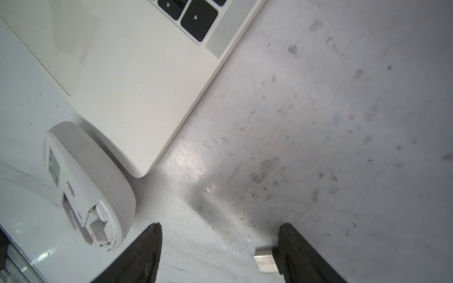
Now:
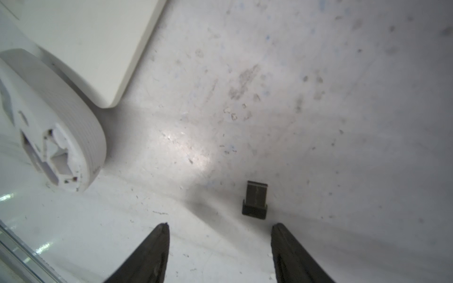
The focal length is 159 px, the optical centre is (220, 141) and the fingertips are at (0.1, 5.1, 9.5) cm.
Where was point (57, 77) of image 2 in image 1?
[99, 149]
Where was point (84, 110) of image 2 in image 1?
[120, 181]
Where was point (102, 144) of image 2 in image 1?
[133, 208]
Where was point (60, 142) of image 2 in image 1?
[101, 216]
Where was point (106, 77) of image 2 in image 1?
[142, 152]
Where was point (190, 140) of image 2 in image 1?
[212, 209]
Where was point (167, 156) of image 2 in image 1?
[190, 220]
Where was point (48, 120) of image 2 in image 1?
[93, 197]
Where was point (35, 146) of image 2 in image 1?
[77, 213]
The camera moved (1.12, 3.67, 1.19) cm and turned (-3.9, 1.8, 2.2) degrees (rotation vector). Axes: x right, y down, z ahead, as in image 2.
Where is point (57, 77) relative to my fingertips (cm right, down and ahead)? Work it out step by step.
In image 1: (99, 149)
Lens distortion: small
Without the rotation = (99, 149) rotated by (3.9, -1.8, -2.2) degrees = (91, 143)
Shift in y = 143 − 77 = 66 px
Pixels from centre = 143 − 141 = 2 px
Depth = (focal length × move down − pixels from centre × move ahead) / shift = (159 × 3.67 − 2 × 1.19) / 66 = (583.53 − 2.38) / 66 = 581.15 / 66 = 8.8 cm
Right of the camera ≈ -9.1 cm
Down from the camera ≈ -3.3 cm
From the fingertips = (right, down, depth) − fingertips = (-9.1, -3.3, 8.8) − (0.1, 5.1, 9.5) = (-9.2, -8.4, -0.7) cm
Between the fingers? no
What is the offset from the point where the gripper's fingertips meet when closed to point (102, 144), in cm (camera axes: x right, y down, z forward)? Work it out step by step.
In image 1: (133, 208)
Lens distortion: small, but non-square pixels can throw off triangulation
Depth ≈ 10.2 cm
Right of the camera = (x − centre x) × depth / focal length = (102 − 220) × 10.2 / 159 = -7.6 cm
Down from the camera = (y − centre y) × depth / focal length = (144 − 141) × 10.2 / 159 = 0.2 cm
From the fingertips = (right, down, depth) − fingertips = (-7.6, 0.2, 10.2) − (0.1, 5.1, 9.5) = (-7.7, -4.9, 0.7) cm
Between the fingers? no
